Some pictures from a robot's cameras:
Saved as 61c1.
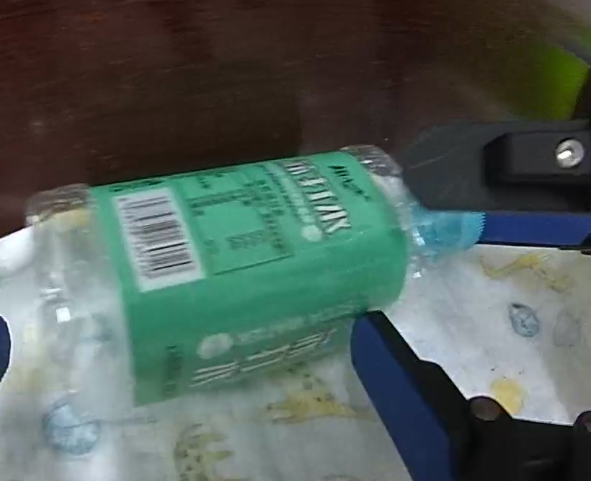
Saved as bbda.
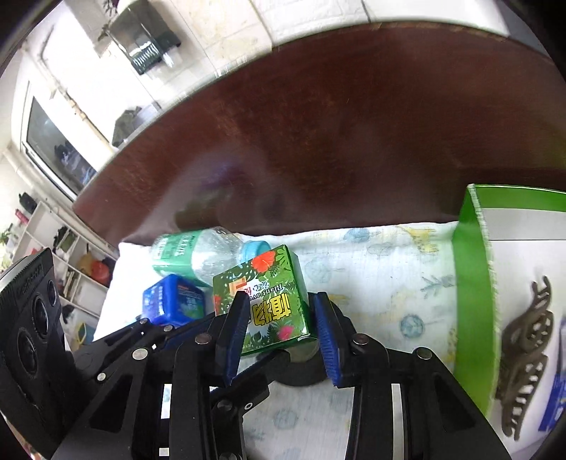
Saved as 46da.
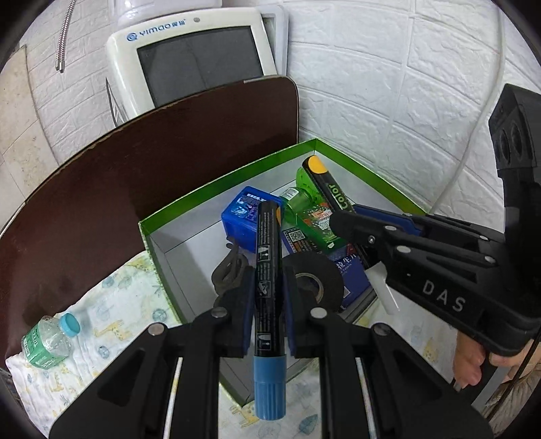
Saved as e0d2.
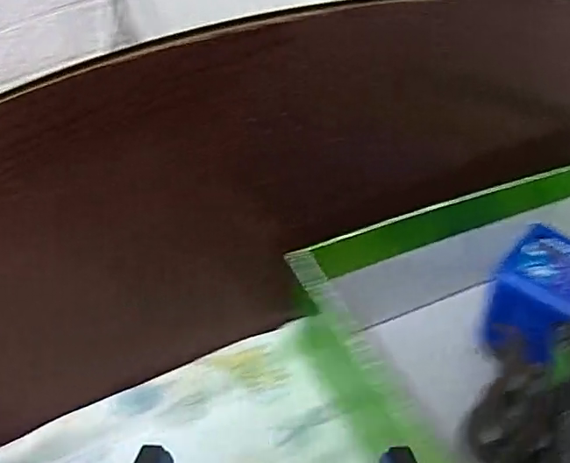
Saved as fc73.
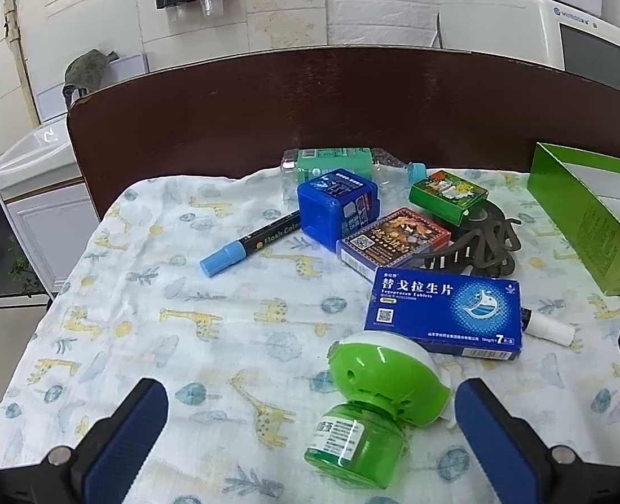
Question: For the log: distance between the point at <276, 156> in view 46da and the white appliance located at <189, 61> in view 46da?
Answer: 6.6 inches

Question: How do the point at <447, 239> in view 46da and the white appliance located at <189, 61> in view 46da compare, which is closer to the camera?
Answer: The point at <447, 239> in view 46da

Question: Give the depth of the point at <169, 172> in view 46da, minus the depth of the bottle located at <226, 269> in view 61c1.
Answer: 4.0 inches

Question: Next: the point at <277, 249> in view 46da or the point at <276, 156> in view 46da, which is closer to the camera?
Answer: The point at <277, 249> in view 46da

